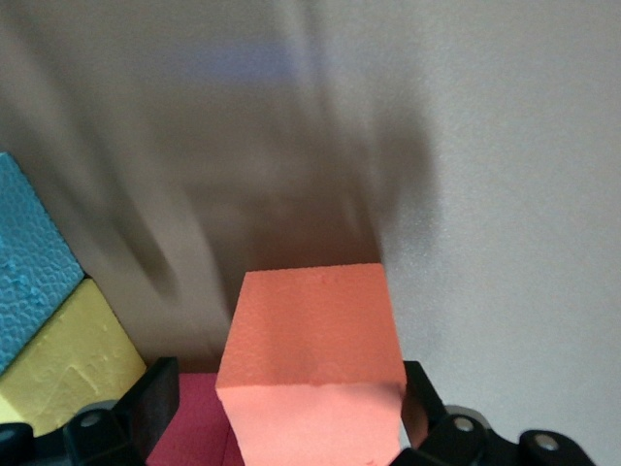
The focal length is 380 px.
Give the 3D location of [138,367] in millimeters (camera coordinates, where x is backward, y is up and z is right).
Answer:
(-193, -67, -91)

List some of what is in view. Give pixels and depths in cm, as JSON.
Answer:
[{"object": "orange cube", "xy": [310, 360], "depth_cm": 12.1}]

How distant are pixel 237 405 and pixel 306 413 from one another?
22mm

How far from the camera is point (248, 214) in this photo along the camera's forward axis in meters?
0.146

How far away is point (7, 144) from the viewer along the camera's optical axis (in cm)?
13.3

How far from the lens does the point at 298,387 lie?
115mm

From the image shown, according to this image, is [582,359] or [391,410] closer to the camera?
[391,410]

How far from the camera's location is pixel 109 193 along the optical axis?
0.143 m

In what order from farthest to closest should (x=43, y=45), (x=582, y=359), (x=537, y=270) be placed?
1. (x=582, y=359)
2. (x=537, y=270)
3. (x=43, y=45)

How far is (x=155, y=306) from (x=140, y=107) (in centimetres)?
9.2

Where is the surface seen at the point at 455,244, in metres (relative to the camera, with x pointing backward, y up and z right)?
(-0.153, -0.003, 0.058)

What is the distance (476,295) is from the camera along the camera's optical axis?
0.168 m

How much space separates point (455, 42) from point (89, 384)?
0.626 ft

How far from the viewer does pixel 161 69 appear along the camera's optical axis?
0.118m

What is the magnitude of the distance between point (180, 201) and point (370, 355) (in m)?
0.089

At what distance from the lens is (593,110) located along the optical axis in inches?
4.85

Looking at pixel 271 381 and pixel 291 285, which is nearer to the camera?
pixel 271 381

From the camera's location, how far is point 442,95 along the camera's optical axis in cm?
12.1
